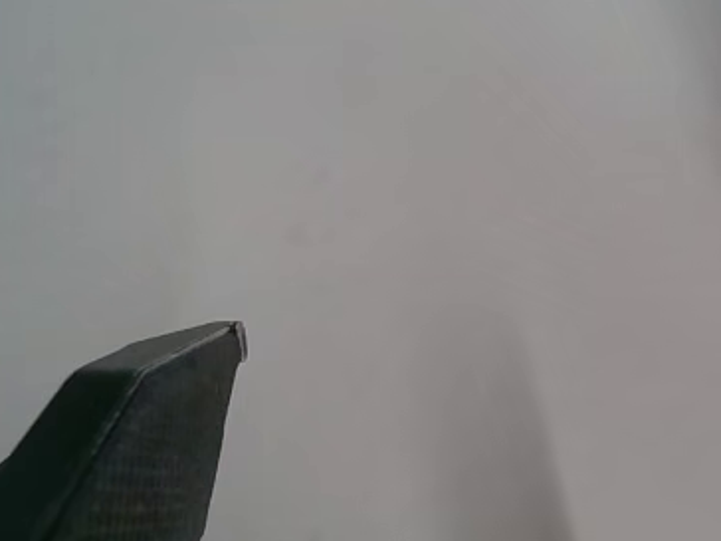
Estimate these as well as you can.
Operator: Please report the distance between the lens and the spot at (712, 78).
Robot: 9.0 inches
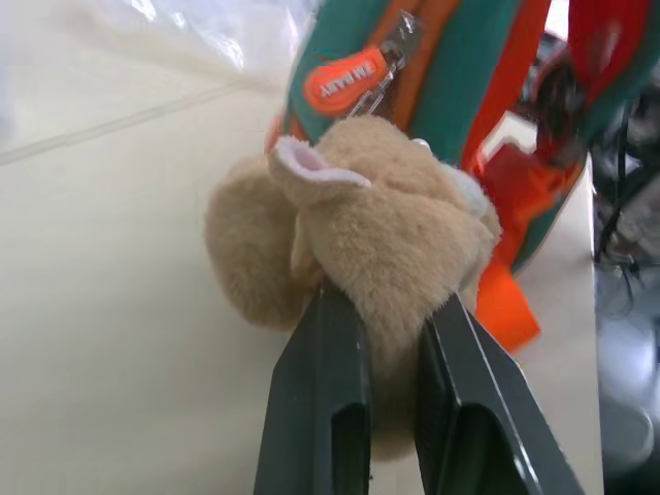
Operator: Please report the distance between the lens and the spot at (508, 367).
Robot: 2.5 inches
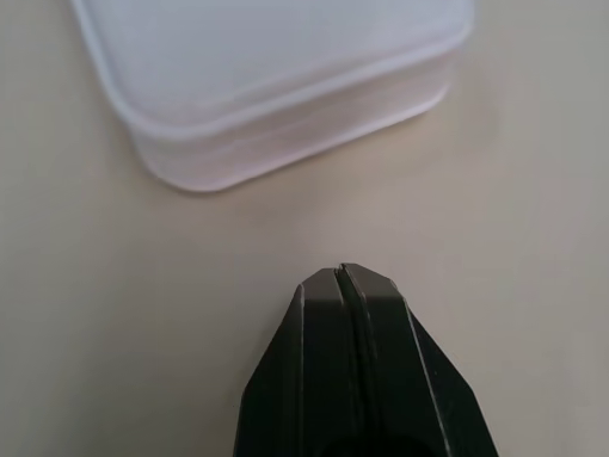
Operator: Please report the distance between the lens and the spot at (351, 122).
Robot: 4.2 inches
